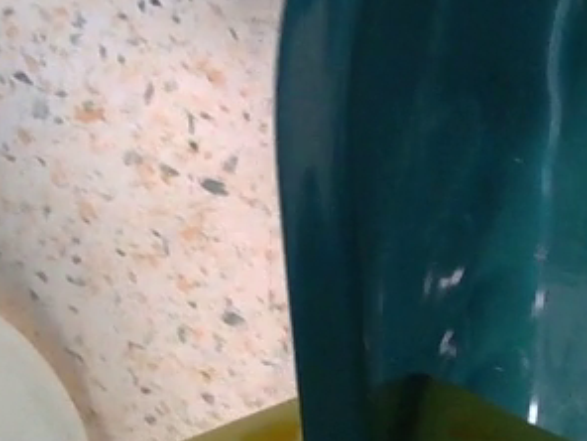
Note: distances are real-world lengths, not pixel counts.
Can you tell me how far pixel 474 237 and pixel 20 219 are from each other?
0.313 feet

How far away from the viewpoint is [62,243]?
16.0 centimetres

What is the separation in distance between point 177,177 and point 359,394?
8.5cm

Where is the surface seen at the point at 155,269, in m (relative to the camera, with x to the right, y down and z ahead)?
(-0.026, 0.009, 0.153)

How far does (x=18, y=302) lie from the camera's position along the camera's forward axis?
17.1cm

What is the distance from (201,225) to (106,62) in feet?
0.11

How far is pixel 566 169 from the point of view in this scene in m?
0.11

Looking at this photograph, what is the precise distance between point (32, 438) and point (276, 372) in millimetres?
48

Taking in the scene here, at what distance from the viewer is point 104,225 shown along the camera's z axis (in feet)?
0.51

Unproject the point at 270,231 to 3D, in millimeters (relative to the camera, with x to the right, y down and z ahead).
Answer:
(-4, 2, 140)

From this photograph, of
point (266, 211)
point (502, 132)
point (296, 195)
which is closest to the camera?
point (296, 195)

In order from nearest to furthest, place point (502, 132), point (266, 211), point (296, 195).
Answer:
point (296, 195) < point (502, 132) < point (266, 211)

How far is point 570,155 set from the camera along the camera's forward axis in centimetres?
11.1

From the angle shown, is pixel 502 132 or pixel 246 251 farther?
pixel 246 251

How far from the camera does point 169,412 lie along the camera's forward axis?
16.5cm

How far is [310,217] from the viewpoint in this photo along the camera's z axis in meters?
0.06

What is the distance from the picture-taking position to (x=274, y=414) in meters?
0.08

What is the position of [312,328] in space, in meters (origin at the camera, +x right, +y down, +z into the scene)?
(0.002, 0.009, 0.064)

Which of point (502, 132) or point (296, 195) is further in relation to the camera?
point (502, 132)

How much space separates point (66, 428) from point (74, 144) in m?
0.06

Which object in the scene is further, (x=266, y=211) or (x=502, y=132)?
(x=266, y=211)

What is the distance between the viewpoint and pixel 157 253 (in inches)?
5.95
